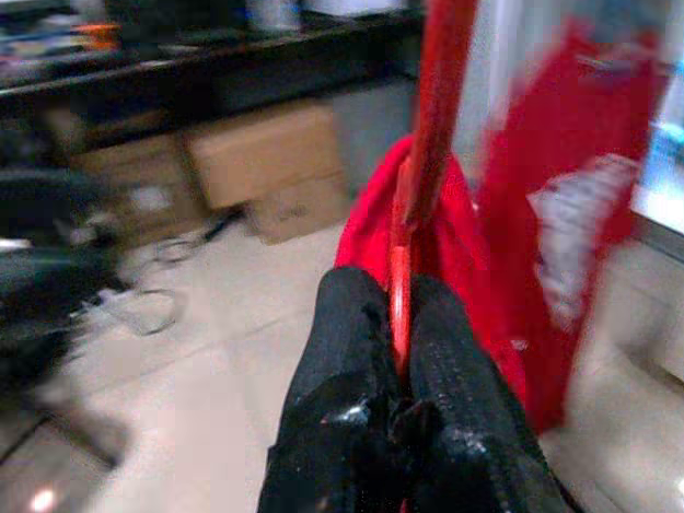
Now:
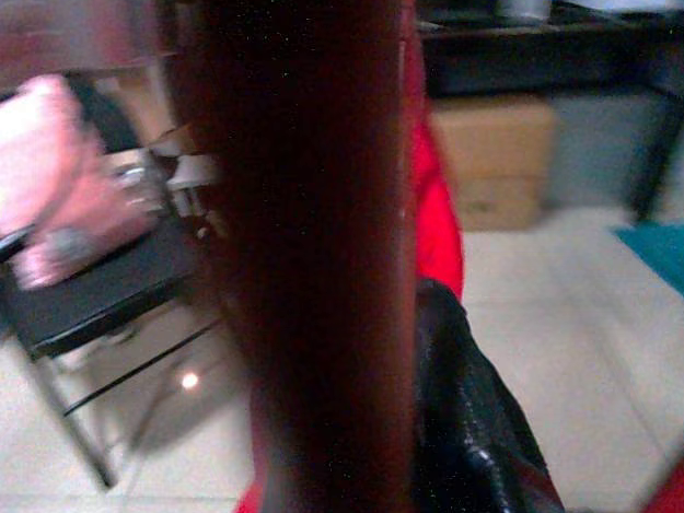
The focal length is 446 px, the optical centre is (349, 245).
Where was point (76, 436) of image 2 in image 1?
out of view
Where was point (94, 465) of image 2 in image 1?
out of view
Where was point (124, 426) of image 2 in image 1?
out of view
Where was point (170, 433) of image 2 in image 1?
out of view
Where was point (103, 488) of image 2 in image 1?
out of view
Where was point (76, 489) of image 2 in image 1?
out of view
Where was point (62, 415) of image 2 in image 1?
out of view
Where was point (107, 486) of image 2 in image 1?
out of view
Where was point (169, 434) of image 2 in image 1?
out of view
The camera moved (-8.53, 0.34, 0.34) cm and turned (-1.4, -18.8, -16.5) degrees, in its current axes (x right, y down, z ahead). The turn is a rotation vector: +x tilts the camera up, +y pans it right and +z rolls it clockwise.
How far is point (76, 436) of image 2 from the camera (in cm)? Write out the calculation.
Match in image 1: out of view, so can't triangulate
Depth by eye ~ 83.7 cm
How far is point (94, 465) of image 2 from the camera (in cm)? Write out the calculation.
Match in image 1: out of view, so can't triangulate
Depth by eye ~ 86.5 cm
